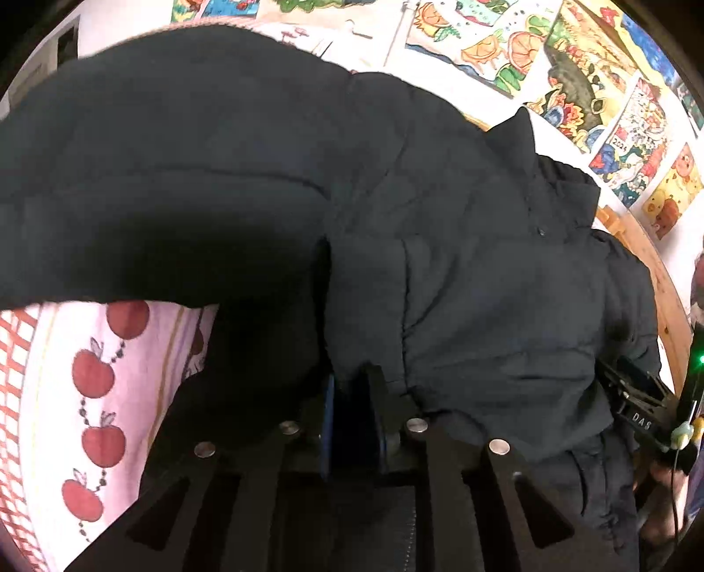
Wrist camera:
The distance from the camera to the spot at [313, 252] is 13.0 centimetres.
The distance from the camera to the spot at [448, 387] is 13.6 centimetres.
The distance from the camera to the spot at [258, 367] is 11.5 centimetres.
